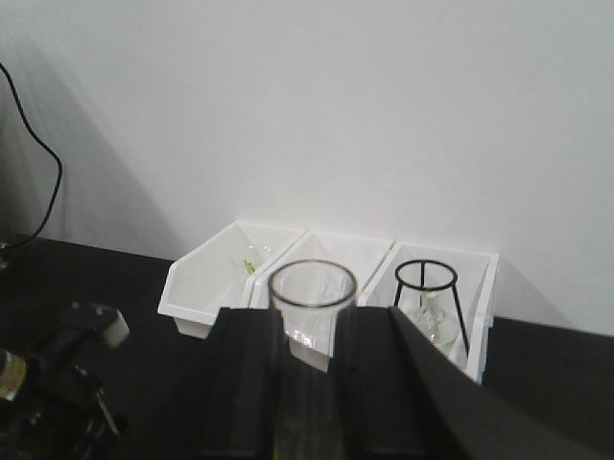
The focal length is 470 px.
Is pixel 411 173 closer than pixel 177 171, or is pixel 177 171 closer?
pixel 411 173

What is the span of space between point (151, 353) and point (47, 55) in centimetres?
64.0

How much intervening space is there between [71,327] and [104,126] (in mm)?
676

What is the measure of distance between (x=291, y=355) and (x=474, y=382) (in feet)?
0.128

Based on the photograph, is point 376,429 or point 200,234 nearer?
point 376,429

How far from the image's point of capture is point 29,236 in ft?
3.856

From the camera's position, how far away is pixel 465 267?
2.365ft

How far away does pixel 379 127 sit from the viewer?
2.356 feet

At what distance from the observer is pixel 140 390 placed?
660 millimetres

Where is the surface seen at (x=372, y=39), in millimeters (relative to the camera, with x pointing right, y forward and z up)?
(94, 675, 250)

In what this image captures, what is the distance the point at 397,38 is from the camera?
66.0 cm

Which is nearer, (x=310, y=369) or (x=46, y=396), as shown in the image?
(x=310, y=369)

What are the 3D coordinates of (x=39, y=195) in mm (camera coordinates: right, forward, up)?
(-634, 1136, 49)

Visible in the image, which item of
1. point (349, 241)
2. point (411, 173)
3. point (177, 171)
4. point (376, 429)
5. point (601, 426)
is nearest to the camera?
point (376, 429)

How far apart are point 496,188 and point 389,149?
0.536ft

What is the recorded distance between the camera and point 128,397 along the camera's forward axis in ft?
2.135

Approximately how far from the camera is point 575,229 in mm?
651

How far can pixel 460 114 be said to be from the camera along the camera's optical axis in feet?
2.168

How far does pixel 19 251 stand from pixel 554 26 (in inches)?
44.65

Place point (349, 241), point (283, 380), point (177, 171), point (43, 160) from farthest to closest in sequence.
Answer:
point (43, 160), point (177, 171), point (349, 241), point (283, 380)

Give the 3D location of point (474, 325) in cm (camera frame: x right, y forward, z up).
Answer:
(19.8, 56.2, -13.0)

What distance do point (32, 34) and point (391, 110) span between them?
747 millimetres

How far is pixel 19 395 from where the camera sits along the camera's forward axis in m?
0.348
